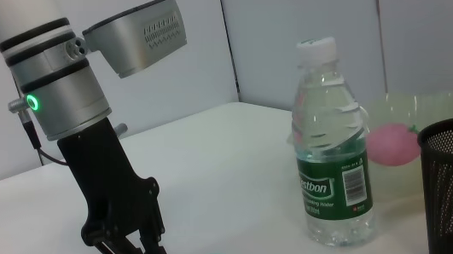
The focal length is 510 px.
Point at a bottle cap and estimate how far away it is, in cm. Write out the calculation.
Location: (316, 52)
Opposite edges: (300, 55), (335, 48)
Size in the image = √((335 − 300)² + (55 − 48)²) = 36 px
Physical size ≈ 2.8 cm
Distance = focal length × physical size / size in the image = 510 × 2.8 / 36 = 39.7 cm
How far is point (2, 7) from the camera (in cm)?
36.7
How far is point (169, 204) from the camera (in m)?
0.62
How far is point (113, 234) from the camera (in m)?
0.41
